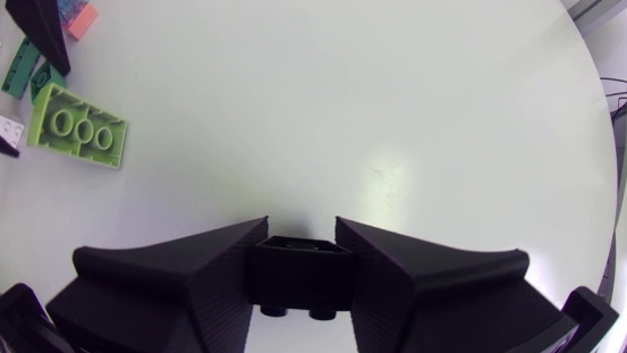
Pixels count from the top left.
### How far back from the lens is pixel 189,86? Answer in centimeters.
Around 14.0 cm.

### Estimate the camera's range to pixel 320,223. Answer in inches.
Around 5.5 in.

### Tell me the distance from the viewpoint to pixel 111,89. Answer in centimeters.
Around 13.3 cm.

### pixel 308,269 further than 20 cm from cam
No.

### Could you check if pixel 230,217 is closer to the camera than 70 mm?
No.

